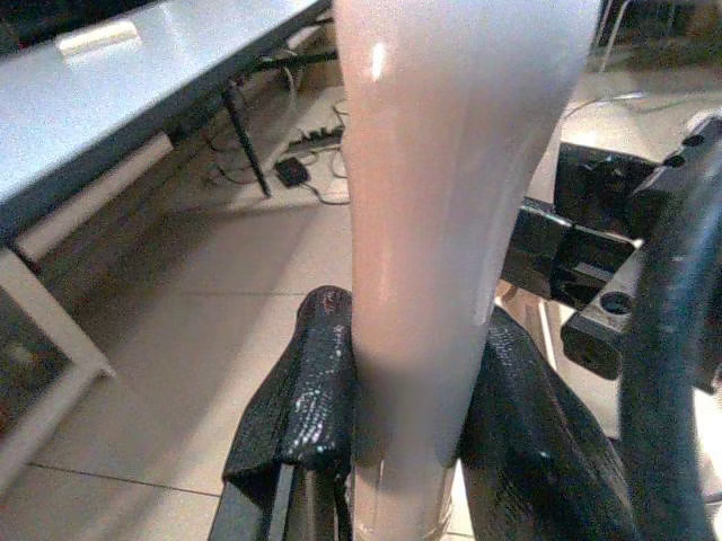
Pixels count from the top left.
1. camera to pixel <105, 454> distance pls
850 millimeters
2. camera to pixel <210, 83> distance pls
406 millimeters
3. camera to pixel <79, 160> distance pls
290 millimeters
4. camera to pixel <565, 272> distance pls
126 millimeters
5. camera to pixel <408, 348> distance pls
62 millimeters
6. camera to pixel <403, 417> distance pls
69 millimeters
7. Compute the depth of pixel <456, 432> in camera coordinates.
75 millimeters
